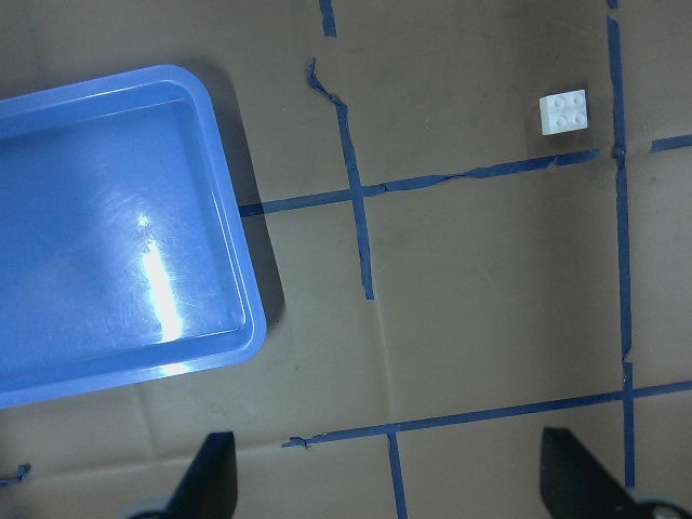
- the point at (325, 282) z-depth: 47.2 centimetres
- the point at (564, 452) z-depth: 12.9 centimetres
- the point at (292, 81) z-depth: 43.3 centimetres
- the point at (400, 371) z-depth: 49.1 centimetres
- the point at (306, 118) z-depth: 43.9 centimetres
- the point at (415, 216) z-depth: 45.8 centimetres
